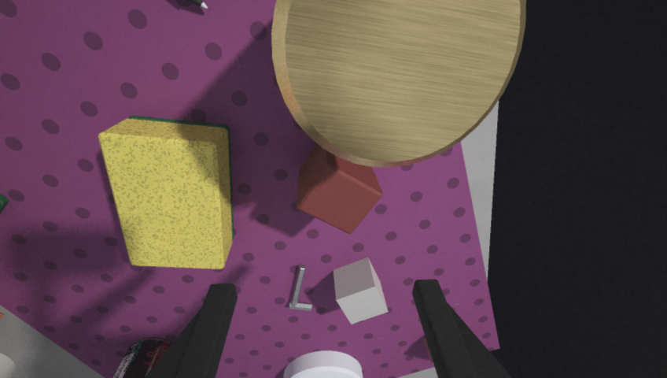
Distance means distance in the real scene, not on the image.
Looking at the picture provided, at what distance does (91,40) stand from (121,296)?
211 mm

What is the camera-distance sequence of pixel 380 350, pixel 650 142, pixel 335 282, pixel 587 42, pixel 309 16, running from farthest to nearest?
pixel 587 42 > pixel 650 142 > pixel 380 350 > pixel 335 282 > pixel 309 16

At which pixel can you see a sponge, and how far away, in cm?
(171,190), 18.3 cm

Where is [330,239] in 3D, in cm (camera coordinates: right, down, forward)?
(-0.2, 4.2, 25.6)

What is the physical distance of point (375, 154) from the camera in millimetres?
101

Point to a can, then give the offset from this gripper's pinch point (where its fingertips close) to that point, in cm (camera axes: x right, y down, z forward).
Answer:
(394, 72), offset (2.1, -7.0, -2.4)

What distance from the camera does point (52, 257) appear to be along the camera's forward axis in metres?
0.25

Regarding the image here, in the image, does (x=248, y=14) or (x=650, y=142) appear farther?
(x=650, y=142)

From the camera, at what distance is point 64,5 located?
0.17 metres

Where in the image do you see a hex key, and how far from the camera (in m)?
(296, 291), 0.275 m

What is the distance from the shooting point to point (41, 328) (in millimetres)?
284

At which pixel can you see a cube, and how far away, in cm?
(359, 291), 24.1 cm

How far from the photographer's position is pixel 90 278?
10.18 inches

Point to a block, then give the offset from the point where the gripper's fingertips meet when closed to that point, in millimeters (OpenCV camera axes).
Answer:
(337, 190), offset (5, -36, 60)

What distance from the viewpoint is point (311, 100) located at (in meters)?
0.09

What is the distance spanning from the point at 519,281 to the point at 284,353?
28.93 inches

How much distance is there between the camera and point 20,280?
0.835ft

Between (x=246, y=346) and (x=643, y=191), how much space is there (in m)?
0.55

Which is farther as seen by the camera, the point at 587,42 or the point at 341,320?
the point at 587,42

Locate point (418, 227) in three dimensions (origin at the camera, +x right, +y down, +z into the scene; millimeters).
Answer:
(72, 33, 256)

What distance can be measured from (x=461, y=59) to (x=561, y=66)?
1.894 ft

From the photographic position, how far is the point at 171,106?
195 mm
